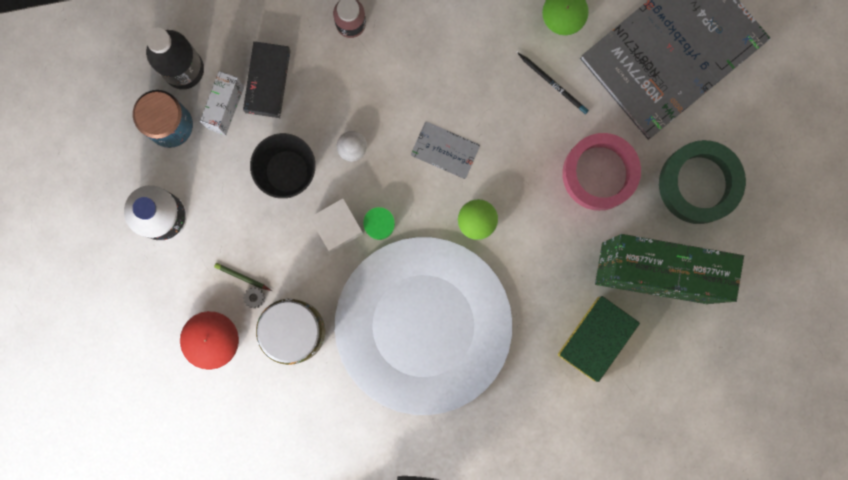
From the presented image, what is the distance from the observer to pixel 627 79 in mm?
2254

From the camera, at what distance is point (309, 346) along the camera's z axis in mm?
2142

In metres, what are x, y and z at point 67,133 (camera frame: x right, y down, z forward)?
(-0.506, -0.151, 2.269)

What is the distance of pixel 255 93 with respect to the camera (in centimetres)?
223.9

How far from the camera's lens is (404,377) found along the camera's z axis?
7.373ft

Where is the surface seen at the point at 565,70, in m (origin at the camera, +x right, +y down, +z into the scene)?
(0.202, -0.242, 2.279)

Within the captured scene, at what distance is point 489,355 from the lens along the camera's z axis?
7.362 ft

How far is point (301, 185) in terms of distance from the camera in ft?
7.42

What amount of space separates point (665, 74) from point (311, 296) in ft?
1.94

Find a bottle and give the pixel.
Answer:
(155, 213)

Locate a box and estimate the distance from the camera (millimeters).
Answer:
(669, 269), 2051 millimeters

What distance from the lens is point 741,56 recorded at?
225.7 cm

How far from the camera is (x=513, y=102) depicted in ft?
7.47

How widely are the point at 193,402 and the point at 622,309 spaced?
24.37 inches

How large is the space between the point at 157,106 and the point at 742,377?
897 mm

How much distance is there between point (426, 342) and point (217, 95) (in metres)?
0.45
